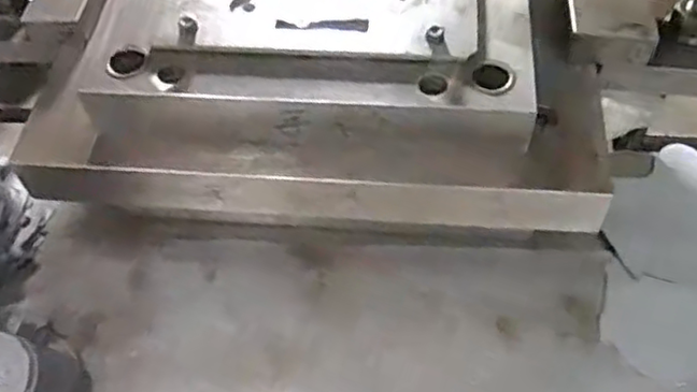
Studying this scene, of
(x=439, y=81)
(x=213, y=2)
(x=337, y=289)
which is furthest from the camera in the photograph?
(x=337, y=289)

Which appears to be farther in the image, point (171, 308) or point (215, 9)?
point (171, 308)

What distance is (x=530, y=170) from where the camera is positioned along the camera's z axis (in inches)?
19.56

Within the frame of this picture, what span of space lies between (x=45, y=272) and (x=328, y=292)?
256 mm

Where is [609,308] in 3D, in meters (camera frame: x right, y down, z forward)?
(0.221, 0.095, 0.598)

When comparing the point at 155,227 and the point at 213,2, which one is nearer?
the point at 213,2

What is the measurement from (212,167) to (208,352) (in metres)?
0.176

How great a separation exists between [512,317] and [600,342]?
0.072 metres

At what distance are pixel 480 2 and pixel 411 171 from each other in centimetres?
13.9

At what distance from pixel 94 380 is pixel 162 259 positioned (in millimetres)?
121

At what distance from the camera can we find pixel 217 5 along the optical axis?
0.536 metres

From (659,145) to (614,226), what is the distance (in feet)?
0.377

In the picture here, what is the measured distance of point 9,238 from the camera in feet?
2.004

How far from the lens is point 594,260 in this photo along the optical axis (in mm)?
619

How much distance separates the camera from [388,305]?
611mm

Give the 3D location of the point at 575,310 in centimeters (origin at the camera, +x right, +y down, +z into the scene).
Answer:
(19.2, 9.7, 59.5)

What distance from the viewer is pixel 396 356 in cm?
59.0

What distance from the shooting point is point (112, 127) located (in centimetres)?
54.2

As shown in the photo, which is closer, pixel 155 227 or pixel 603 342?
pixel 603 342

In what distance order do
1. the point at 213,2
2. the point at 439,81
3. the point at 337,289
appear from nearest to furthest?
the point at 439,81
the point at 213,2
the point at 337,289

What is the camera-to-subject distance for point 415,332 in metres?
0.599

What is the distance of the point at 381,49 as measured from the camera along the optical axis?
506 millimetres

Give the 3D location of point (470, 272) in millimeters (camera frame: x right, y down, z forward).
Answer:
(108, 67, 626)
